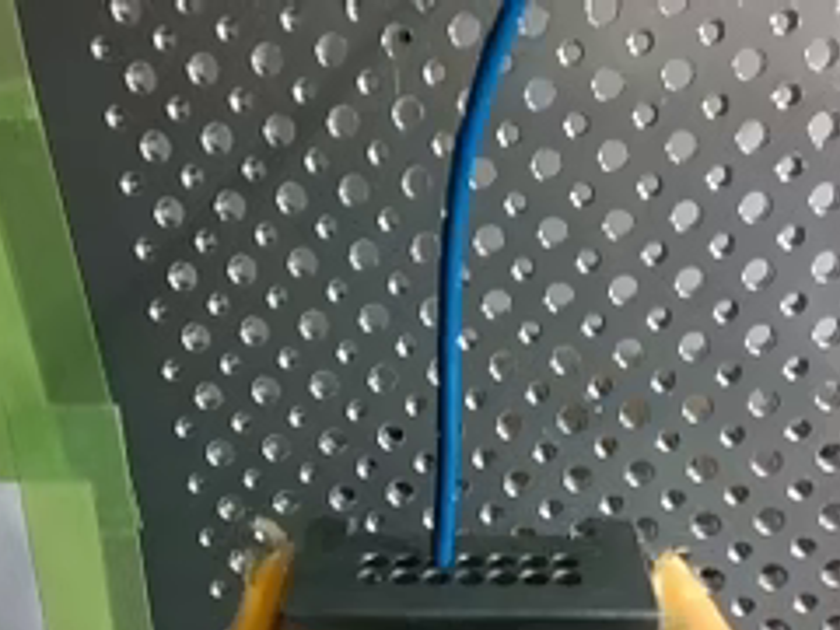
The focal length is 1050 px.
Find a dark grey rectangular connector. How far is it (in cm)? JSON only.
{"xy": [523, 624], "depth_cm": 11.4}
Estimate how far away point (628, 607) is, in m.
0.114
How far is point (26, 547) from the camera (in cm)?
37.8
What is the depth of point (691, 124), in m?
0.310
